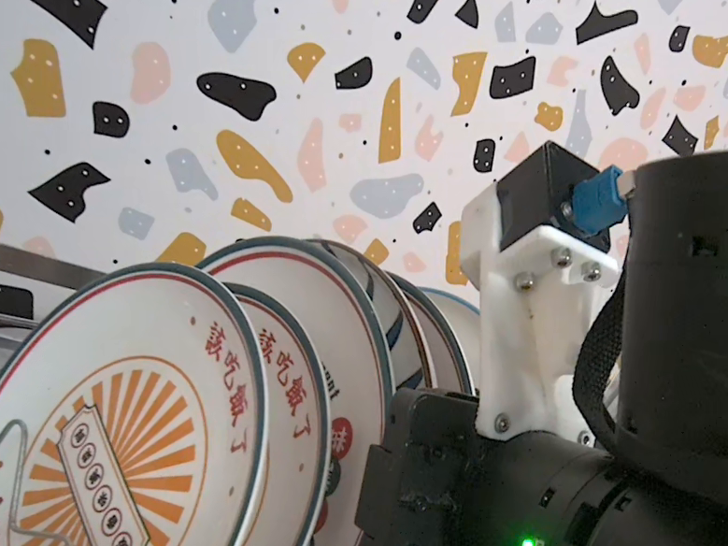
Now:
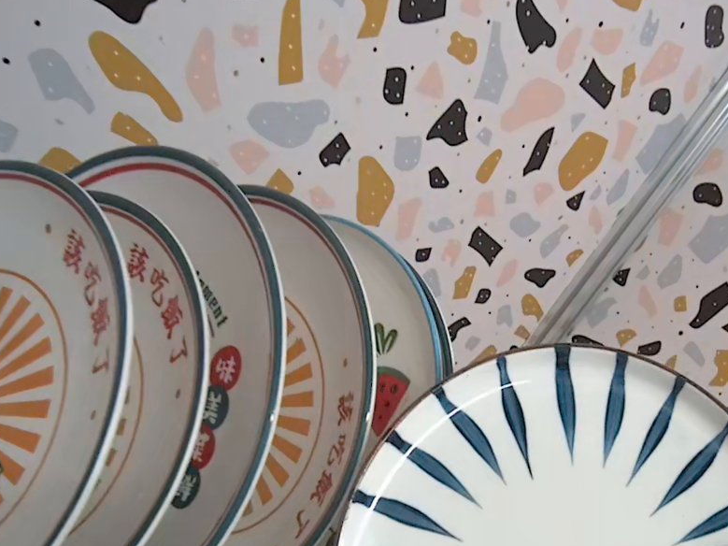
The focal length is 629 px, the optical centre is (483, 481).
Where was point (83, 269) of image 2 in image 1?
[223, 357]
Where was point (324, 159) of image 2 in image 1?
[417, 226]
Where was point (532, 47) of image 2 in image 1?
[616, 109]
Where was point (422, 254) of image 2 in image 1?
hidden
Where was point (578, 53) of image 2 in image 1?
[661, 111]
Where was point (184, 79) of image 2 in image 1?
[296, 165]
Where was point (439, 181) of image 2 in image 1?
hidden
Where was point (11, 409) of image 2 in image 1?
[158, 483]
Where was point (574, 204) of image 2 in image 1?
hidden
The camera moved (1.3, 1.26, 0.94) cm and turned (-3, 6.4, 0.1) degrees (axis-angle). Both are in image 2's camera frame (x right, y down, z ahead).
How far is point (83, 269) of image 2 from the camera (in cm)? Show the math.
Same point in image 1: (223, 357)
Lens distortion: small, but non-square pixels can throw off triangulation
Estimated depth ≈ 23.1 cm
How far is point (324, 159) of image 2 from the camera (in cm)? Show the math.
Same point in image 1: (417, 226)
Lens distortion: small, but non-square pixels can throw off triangulation
Estimated depth ≈ 54.1 cm
